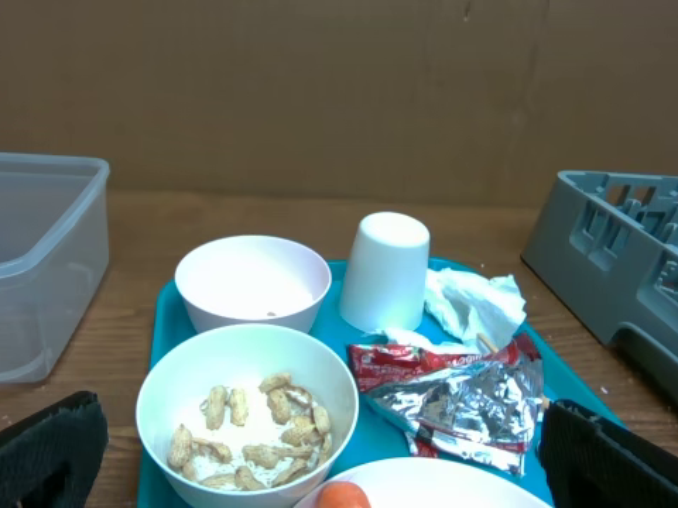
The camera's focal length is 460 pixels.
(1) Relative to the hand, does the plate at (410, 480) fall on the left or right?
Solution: right
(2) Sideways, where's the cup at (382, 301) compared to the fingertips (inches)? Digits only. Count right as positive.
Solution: 2
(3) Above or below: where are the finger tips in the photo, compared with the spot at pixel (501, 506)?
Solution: Above
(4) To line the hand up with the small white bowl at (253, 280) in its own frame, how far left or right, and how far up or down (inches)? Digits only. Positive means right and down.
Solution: -2, 5
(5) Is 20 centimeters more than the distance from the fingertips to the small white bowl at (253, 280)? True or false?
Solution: False
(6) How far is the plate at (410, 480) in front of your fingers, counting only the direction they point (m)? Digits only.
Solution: 0.10
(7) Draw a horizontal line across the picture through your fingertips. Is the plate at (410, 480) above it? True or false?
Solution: False
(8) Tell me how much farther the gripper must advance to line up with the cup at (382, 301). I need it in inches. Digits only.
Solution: 9
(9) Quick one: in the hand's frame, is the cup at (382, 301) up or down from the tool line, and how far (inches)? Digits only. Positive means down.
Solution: 5
